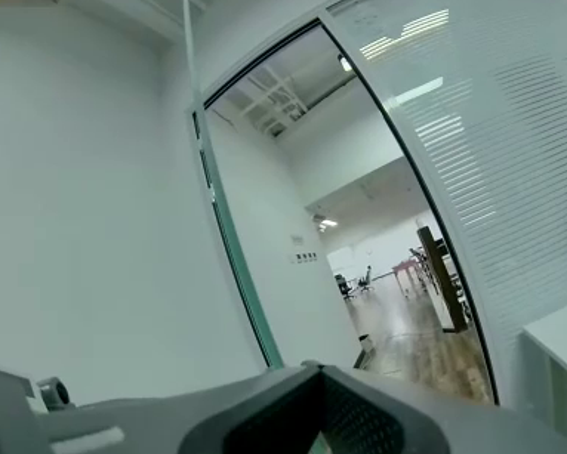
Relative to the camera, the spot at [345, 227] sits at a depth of 3.12m.
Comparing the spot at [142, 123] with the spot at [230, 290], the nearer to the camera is the spot at [230, 290].
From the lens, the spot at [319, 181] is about 2.56m away.
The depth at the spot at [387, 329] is 2.60m.
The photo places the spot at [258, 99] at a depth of 2.22m.
